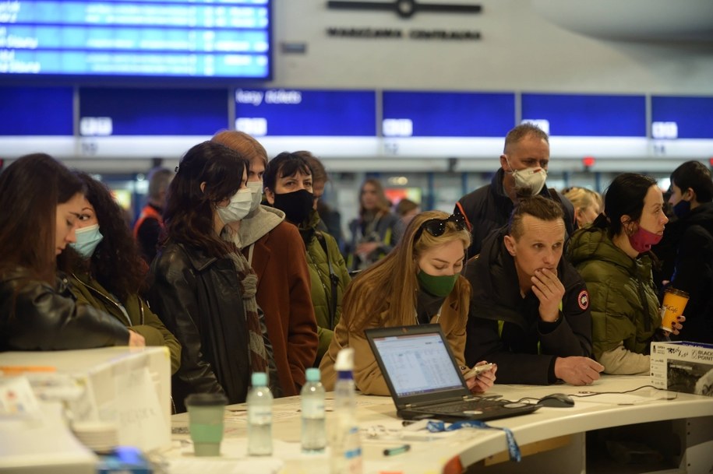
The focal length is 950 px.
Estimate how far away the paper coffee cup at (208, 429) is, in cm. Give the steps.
Opposite edges: (206, 393), (206, 456)
Actual size ≈ 15.6 cm
Size in pixels = 456 - 393 = 63 px
Distance = focal length · actual size / size in pixels = 950 · 15.6 / 63 = 235.2 cm
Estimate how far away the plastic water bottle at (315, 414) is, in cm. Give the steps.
Opposite edges: (312, 367), (314, 451)
Actual size ≈ 21.3 cm
Size in pixels = √((314 - 312)² + (451 - 367)²) = 84 px
Distance = focal length · actual size / size in pixels = 950 · 21.3 / 84 = 240.9 cm
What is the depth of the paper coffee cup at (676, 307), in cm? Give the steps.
Opposite edges: (679, 290), (664, 330)
Actual size ≈ 17.0 cm
Size in pixels = √((679 - 664)² + (330 - 290)²) = 43 px
Distance = focal length · actual size / size in pixels = 950 · 17.0 / 43 = 375.6 cm
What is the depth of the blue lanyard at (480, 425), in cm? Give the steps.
Opposite edges: (426, 422), (521, 455)
Actual size ≈ 28.5 cm
Size in pixels = √((521 - 426)² + (455 - 422)²) = 101 px
Distance = focal length · actual size / size in pixels = 950 · 28.5 / 101 = 268.1 cm
